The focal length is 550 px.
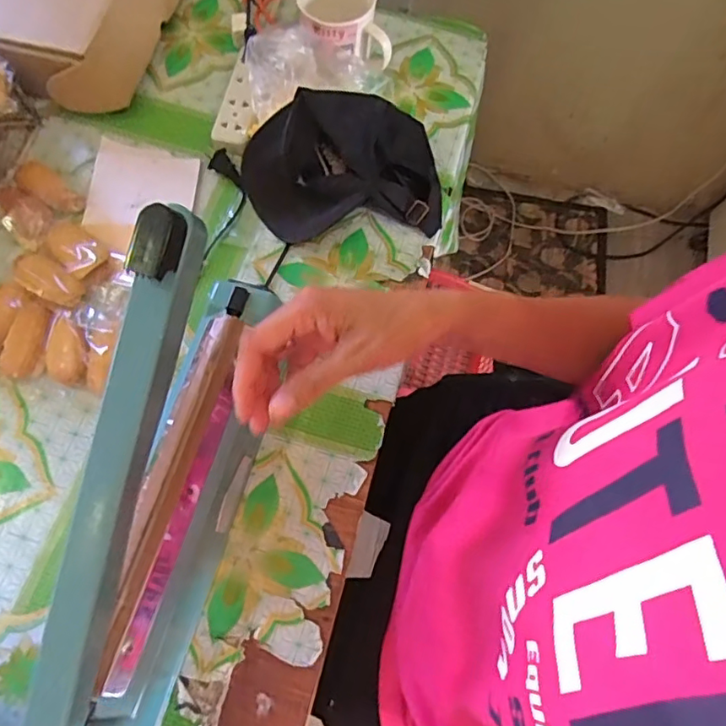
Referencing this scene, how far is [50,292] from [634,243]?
48.42 inches

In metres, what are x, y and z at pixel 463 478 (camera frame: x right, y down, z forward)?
(0.093, 0.107, 0.509)

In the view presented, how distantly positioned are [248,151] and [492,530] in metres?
0.487

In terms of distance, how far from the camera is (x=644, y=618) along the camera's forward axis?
22.1 cm

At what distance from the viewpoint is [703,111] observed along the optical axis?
3.803ft

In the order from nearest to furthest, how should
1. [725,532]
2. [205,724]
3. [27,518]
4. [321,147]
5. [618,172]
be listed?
1. [725,532]
2. [205,724]
3. [27,518]
4. [321,147]
5. [618,172]

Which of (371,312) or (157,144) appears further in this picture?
(157,144)

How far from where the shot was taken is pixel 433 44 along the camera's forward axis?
0.707 m

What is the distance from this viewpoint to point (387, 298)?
0.322m

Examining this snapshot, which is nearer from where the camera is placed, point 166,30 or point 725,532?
point 725,532

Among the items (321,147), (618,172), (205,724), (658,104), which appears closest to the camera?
(205,724)

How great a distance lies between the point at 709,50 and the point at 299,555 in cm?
114.4

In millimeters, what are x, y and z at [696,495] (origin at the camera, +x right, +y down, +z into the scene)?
(133, 53, 219)

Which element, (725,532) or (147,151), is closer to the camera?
(725,532)

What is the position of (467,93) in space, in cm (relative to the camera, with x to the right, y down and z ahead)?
(12.9, -33.3, 67.7)

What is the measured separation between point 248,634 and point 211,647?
33 mm

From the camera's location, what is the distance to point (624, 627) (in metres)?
0.228

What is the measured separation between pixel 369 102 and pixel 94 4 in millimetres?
342

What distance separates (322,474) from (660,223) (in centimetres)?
113.4

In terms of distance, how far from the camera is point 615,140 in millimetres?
1256

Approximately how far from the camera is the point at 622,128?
1224 mm

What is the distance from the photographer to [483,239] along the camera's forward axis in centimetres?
128.0

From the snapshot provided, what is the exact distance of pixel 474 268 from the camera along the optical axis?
1.267 meters
